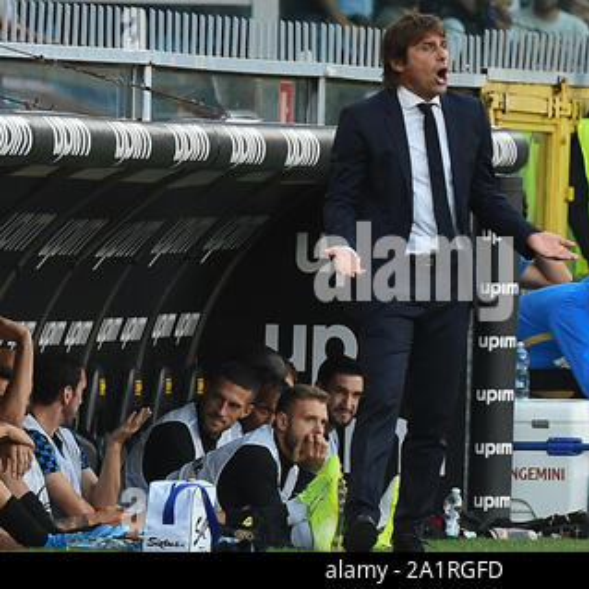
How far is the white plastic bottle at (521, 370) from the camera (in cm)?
1150.0
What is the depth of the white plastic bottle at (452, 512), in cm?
1058.6
